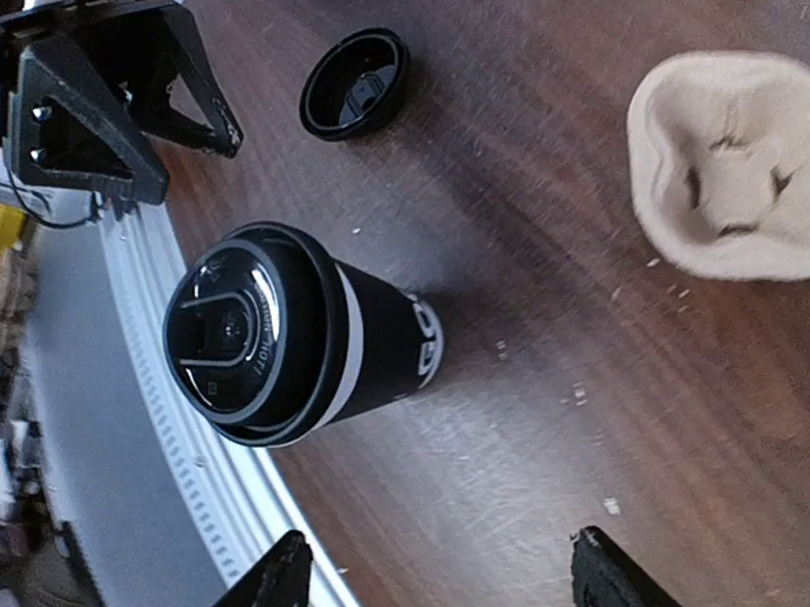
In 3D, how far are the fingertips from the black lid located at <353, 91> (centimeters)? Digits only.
30.0
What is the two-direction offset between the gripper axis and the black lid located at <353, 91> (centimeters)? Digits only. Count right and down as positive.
(-6.0, -10.5)
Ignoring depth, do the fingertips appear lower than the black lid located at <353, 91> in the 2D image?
yes
